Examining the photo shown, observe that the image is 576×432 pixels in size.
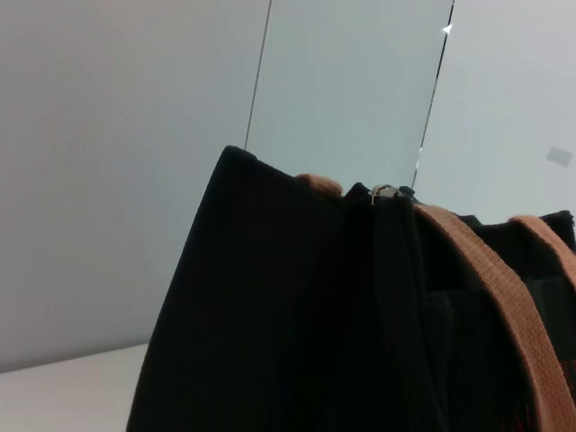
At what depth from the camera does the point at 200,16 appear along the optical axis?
1.746 ft

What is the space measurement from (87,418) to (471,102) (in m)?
0.68

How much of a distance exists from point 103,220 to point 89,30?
16.8 cm

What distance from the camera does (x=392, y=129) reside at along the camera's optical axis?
2.682ft

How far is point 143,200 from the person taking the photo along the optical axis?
53.7 centimetres

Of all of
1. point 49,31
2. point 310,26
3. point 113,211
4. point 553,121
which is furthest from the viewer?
point 553,121

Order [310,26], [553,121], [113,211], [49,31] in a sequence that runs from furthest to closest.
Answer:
1. [553,121]
2. [310,26]
3. [113,211]
4. [49,31]

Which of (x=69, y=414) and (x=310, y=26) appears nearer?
(x=69, y=414)

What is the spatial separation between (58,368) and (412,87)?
614 millimetres

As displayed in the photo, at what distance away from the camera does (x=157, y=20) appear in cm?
50.2

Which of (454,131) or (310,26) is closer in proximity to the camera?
(310,26)

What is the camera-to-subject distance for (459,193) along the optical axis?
0.85m

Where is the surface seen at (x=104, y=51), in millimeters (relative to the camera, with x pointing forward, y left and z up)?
(472, 151, 142)

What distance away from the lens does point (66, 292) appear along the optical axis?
0.51m

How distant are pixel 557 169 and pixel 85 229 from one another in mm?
627

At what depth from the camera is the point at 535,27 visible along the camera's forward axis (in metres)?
0.79

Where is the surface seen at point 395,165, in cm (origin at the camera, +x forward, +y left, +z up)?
(84.7, -17.5, 8.2)

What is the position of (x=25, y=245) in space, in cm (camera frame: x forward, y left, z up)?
(46.7, 21.6, -2.3)

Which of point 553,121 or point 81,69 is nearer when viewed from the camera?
point 81,69

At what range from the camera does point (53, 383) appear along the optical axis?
49.4cm

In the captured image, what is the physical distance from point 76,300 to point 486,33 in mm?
685

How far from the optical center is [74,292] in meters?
0.52

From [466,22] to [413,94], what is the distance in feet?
0.45
